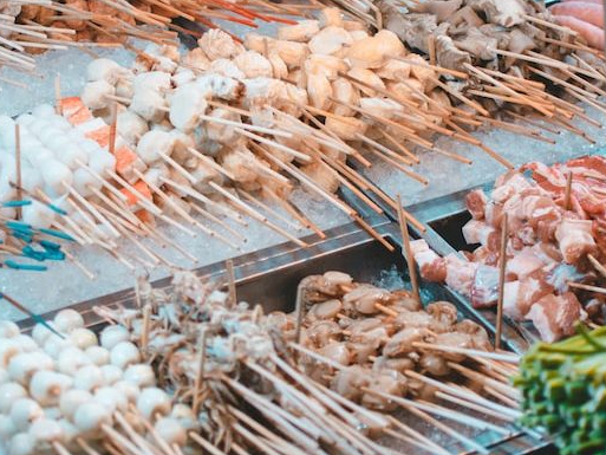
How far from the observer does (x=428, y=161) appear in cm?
427

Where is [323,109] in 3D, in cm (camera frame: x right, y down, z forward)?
(7, -39, 428)

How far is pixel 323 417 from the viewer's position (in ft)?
9.66

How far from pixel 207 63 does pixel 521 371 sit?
2.17 meters

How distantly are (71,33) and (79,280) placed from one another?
167cm

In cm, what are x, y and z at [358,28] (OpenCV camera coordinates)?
(20, -73, 481)

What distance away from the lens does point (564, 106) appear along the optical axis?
4.44 m

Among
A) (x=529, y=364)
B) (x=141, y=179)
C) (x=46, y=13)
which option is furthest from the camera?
(x=46, y=13)

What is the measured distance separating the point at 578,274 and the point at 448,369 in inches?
17.8

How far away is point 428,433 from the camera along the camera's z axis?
3125 millimetres

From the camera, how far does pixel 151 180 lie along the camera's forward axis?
3.99 meters

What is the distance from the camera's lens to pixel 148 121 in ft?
13.8

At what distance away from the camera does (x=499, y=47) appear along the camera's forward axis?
4.53 m

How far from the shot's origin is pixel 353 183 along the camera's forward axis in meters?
4.11

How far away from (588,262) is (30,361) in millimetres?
1448

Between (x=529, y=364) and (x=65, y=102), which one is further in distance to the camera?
(x=65, y=102)

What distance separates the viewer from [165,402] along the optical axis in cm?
299

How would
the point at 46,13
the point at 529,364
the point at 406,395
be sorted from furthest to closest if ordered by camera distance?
1. the point at 46,13
2. the point at 406,395
3. the point at 529,364

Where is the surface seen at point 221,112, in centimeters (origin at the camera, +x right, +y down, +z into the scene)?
(-25, -36, 407)

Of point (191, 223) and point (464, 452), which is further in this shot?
point (191, 223)

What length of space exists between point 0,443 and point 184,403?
0.42 metres

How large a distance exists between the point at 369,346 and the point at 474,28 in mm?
1689
